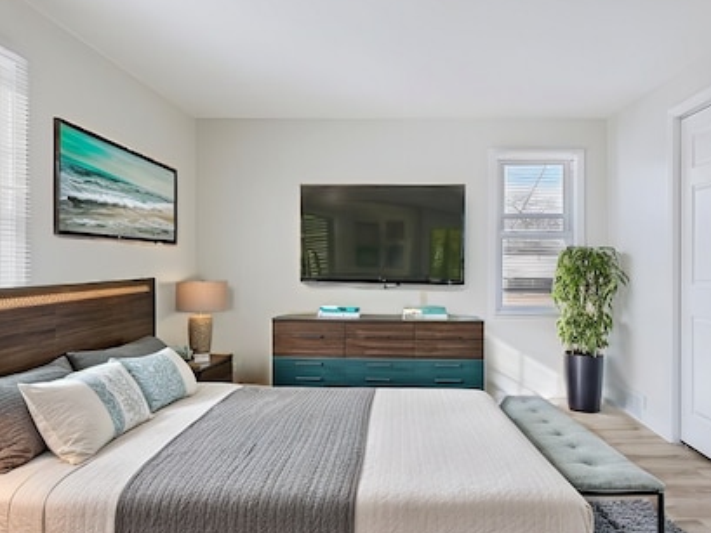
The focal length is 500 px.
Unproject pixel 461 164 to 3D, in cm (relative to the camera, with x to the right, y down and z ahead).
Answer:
(97, -92, 439)

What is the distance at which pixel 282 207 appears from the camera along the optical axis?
15.0ft

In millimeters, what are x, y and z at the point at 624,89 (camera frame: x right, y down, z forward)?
(2007, -1317, 3494)

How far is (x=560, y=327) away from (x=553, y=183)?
1333mm

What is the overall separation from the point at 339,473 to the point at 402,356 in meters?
2.23

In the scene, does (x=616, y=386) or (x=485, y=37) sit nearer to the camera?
(x=485, y=37)

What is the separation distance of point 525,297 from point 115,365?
10.7 feet

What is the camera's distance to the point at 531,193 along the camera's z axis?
438 cm

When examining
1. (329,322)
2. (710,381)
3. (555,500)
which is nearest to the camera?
(555,500)

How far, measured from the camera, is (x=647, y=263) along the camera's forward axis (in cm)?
358

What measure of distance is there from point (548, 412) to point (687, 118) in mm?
2210

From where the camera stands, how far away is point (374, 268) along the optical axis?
4379 millimetres

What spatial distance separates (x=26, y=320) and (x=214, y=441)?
1103mm

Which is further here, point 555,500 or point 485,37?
point 485,37

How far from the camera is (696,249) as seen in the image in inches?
120

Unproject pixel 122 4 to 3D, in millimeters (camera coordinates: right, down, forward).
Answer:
(-1125, -1287, 2545)

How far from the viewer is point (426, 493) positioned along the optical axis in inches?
63.1

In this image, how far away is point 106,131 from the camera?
3.25 m

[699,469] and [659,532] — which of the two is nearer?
[659,532]

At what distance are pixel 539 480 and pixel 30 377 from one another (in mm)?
2110

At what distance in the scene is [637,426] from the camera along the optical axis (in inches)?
140

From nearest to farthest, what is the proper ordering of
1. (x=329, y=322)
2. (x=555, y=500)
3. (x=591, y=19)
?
1. (x=555, y=500)
2. (x=591, y=19)
3. (x=329, y=322)

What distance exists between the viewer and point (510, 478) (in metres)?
1.67
